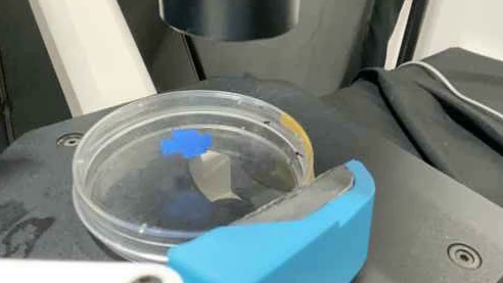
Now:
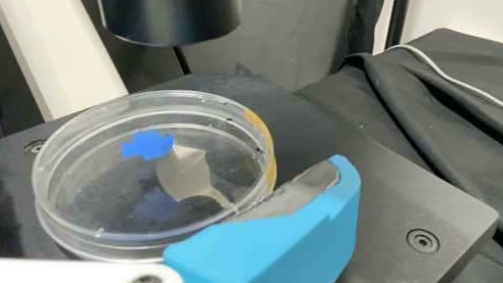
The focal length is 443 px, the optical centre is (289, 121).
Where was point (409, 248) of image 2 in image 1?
[451, 263]
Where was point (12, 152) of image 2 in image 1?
[45, 144]
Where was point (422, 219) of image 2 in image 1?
[462, 233]
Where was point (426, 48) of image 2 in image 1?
[440, 66]
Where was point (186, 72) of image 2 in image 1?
[201, 77]
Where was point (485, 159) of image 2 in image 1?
[499, 180]
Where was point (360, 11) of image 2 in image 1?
[373, 26]
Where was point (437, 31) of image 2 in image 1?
[450, 49]
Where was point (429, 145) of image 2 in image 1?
[444, 162]
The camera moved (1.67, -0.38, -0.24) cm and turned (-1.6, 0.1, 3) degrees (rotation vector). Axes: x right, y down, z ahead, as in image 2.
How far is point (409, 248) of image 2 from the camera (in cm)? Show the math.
In image 1: (451, 263)
Lens distortion: small
Without the rotation = (451, 263) rotated by (1.6, -0.1, -3) degrees = (456, 241)
Parallax in x = 456 - 409 = 47 px
Pixels from centre = 456 - 289 = 167 px
Depth = (focal length * move right - pixels from centre * move ahead) / parallax = (443 * 1.67 - 167 * (-0.24)) / 47 = (739.81 - (-40.08)) / 47 = 779.89 / 47 = 16.6 cm
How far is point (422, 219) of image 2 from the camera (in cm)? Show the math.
In image 1: (462, 233)
Lens distortion: small
Without the rotation = (462, 233) rotated by (1.6, -0.1, -3) degrees = (465, 211)
Parallax in x = 465 - 422 = 43 px
Pixels from centre = 465 - 289 = 176 px
Depth = (focal length * move right - pixels from centre * move ahead) / parallax = (443 * 1.67 - 176 * (-0.24)) / 43 = (739.81 - (-42.24)) / 43 = 782.05 / 43 = 18.2 cm
